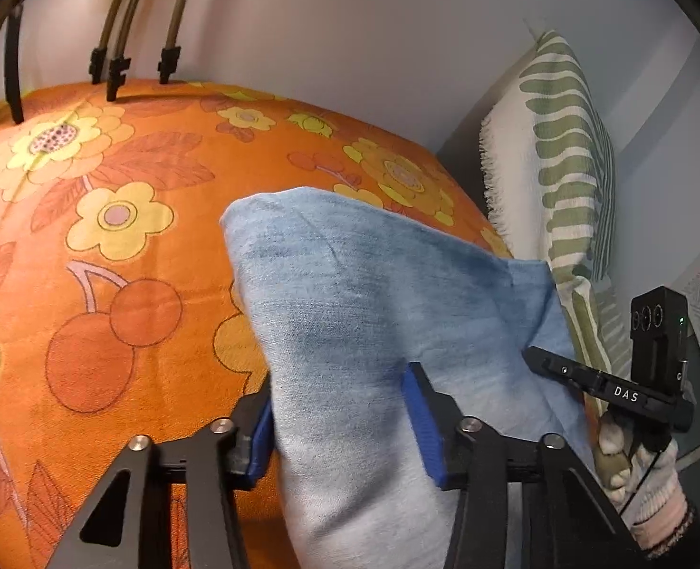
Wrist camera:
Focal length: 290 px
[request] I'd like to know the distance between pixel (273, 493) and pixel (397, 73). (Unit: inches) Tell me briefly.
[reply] About 21.1 in apart.
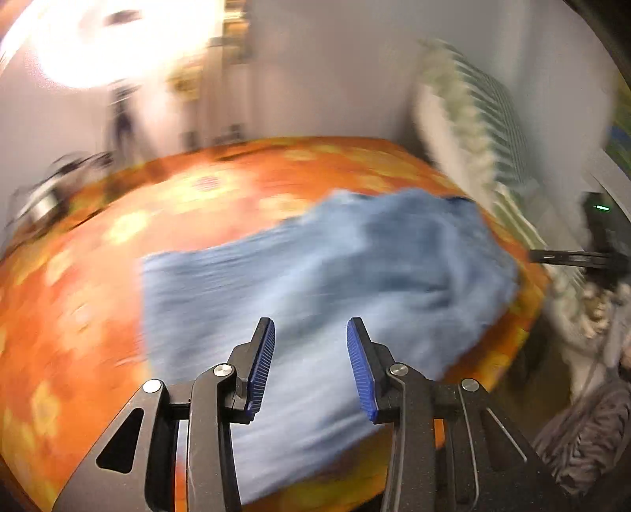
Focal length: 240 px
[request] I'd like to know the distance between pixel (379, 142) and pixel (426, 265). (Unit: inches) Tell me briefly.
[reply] About 21.3 in apart.
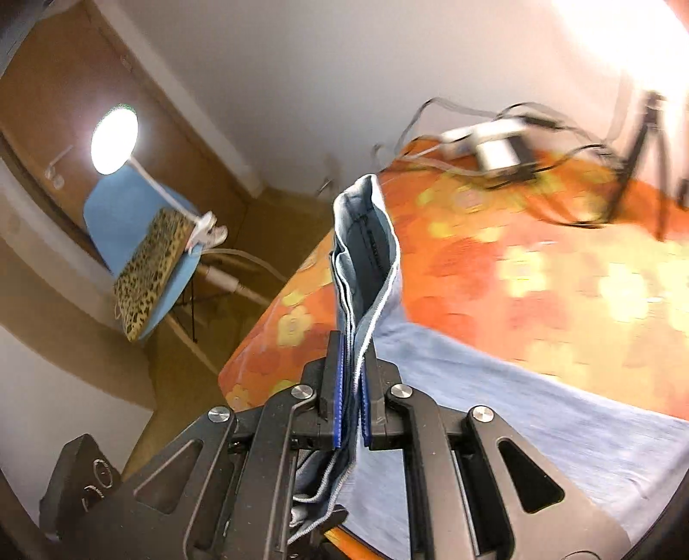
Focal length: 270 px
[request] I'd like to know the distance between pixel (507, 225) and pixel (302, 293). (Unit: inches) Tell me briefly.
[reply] About 12.6 in apart.
